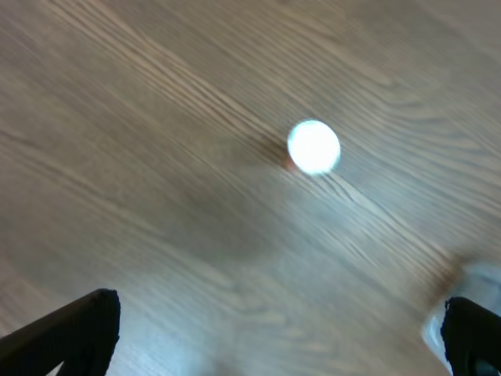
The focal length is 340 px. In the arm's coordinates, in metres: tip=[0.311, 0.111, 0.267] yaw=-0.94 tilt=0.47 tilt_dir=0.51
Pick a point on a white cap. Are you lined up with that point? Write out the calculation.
White cap: at (314, 147)
Where the gripper would land: (263, 222)
Error right in the picture: about 0.032 m
Error up in the picture: about 0.063 m
Picture right, in the arm's axes = (cos(yaw), sin(yaw)) = (cos(-0.94), sin(-0.94)) = (0.590, -0.808)
Picture up, in the arm's axes = (-sin(yaw), cos(yaw)) = (0.808, 0.590)
Move = error right * picture right + error up * picture up = 0.032 * (0.590, -0.808) + 0.063 * (0.808, 0.590) = (0.070, 0.011) m
New position = tip + move = (0.311, 0.111) + (0.070, 0.011) = (0.381, 0.122) m
Distance to move = sqrt(0.070^2 + 0.011^2) = 0.071 m
Lined up (within 0.02 m)? 0.071 >= 0.02, so no
